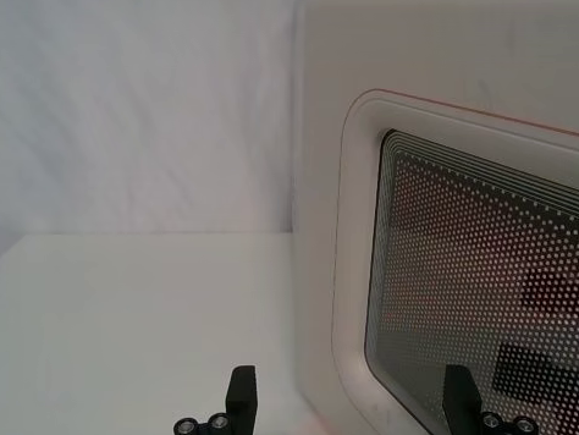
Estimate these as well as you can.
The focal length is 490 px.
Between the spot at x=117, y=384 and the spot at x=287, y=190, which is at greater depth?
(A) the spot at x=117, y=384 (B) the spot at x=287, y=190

B

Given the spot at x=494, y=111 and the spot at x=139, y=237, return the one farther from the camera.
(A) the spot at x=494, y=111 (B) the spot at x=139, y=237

B

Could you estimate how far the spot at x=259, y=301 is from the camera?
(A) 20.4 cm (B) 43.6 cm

B

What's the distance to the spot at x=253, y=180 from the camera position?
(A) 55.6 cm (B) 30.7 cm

A

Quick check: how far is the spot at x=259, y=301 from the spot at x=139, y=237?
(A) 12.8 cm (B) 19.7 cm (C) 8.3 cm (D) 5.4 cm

B

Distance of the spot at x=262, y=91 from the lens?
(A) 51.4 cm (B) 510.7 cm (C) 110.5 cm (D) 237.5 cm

A

